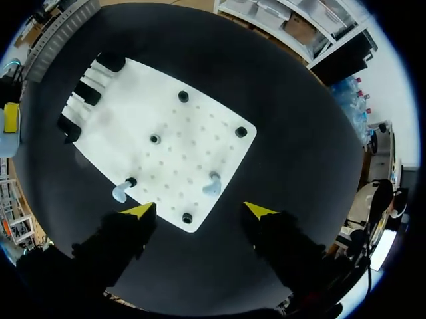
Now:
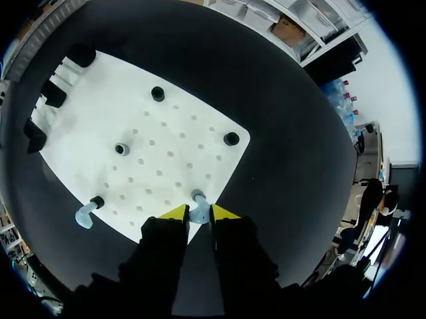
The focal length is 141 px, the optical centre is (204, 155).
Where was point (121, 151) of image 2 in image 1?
[155, 140]
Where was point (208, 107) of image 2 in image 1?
[222, 107]
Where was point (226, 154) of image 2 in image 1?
[237, 144]
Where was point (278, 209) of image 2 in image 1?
[282, 194]
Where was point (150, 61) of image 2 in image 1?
[173, 68]
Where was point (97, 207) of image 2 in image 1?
[131, 185]
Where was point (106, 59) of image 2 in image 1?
[135, 65]
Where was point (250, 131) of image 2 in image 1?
[257, 126]
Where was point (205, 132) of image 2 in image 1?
[220, 127]
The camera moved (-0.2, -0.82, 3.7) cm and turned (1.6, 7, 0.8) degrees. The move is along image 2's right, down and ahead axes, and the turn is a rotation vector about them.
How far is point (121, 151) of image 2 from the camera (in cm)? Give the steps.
Same point in image 1: (155, 140)
Lens distortion: too large to triangulate
Depth ≈ 10.6 cm
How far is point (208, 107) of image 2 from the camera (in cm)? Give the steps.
Same point in image 1: (222, 107)
Lens distortion: small
With the camera's turn undone = (222, 107) rotated by (-1.6, -7, -0.8) degrees = (204, 112)
Disparity in y = 112 − 107 = 5 px, too small to triangulate
Depth ≈ 13.1 cm
